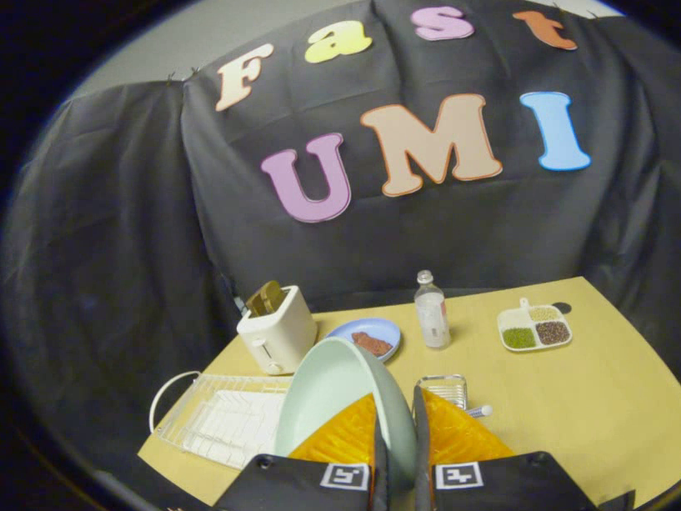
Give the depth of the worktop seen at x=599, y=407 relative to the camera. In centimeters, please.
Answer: around 20.5 centimeters
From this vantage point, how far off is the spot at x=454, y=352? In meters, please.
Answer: around 0.493 meters
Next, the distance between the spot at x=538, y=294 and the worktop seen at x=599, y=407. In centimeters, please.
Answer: around 41.5 centimeters
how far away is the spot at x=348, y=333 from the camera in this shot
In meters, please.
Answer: around 0.699 meters
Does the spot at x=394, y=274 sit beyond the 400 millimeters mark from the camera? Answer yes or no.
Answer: yes
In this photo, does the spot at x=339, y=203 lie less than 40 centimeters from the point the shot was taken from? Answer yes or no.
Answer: no
